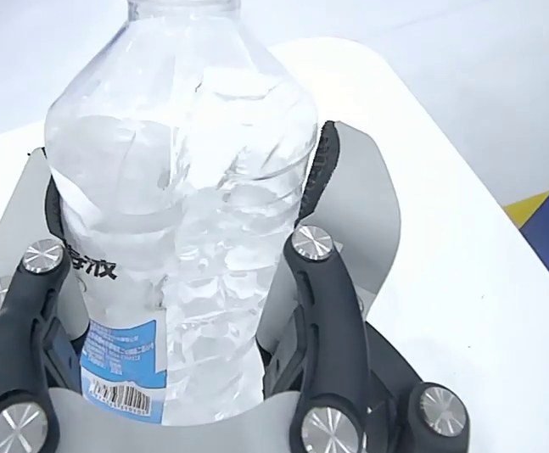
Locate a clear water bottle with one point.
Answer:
(182, 81)

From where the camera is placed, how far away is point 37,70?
4.159 ft

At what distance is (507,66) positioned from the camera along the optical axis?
1.119 meters

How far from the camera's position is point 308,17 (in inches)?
50.10

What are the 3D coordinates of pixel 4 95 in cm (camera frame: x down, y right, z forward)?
(-43.6, -94.1, 122.3)

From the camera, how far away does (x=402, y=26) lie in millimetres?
1218

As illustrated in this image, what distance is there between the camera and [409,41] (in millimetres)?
1187

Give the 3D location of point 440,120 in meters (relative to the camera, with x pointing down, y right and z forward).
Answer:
(-0.255, 0.396, 1.045)

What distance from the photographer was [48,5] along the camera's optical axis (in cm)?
145.9

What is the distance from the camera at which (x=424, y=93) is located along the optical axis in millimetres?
1091

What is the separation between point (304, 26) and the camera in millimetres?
1252
